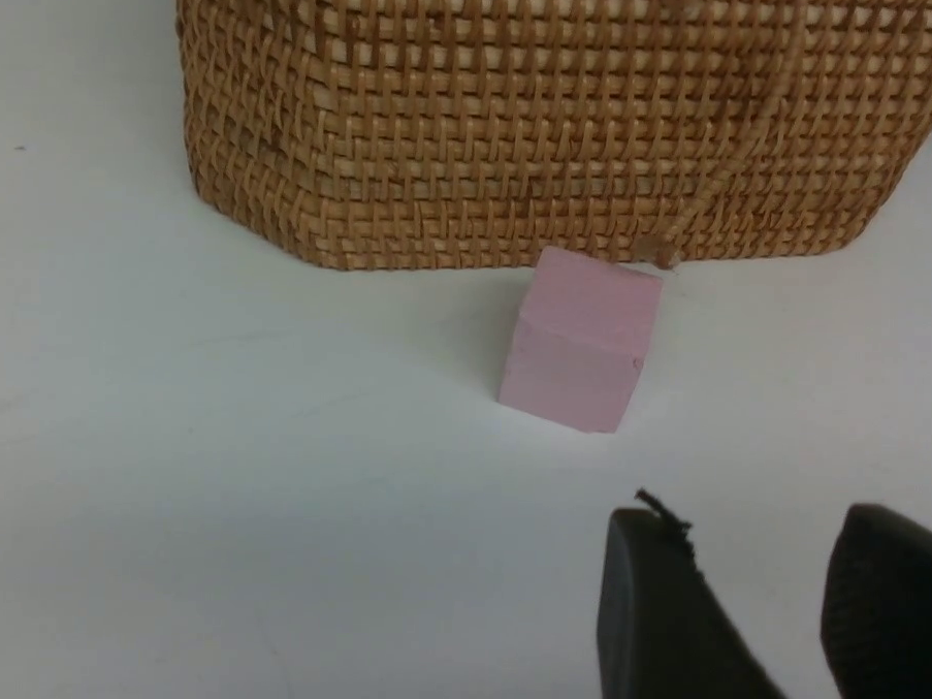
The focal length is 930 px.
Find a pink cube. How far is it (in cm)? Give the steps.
Location: (589, 303)
Opposite edges: (555, 421), (604, 262)
Span in the image = sqrt((604 - 555)^2 + (421 - 262)^2) = 166 px
Real span: about 4.7 cm
Depth = focal length * real span / span in the image = 930 * 4.7 / 166 = 26.3 cm
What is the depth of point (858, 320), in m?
0.31
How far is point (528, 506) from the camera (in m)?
0.25
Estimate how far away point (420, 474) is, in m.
0.25
